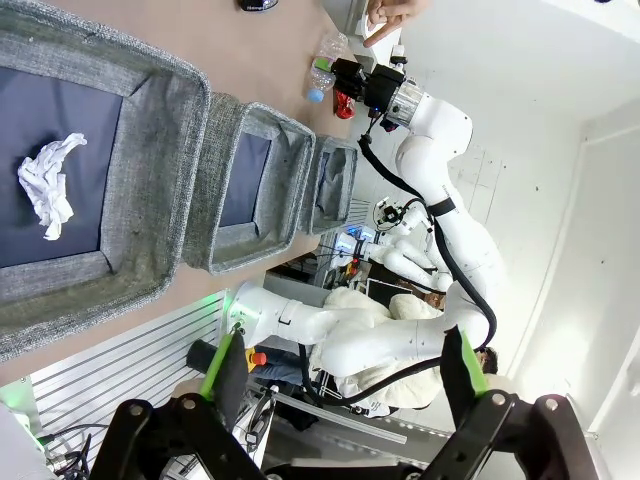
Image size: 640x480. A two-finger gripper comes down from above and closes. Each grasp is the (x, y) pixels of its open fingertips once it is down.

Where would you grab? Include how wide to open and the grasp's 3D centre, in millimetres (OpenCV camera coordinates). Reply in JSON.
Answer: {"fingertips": [[10, 155], [73, 164]], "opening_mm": 69, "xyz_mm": [-229, -70, 228]}

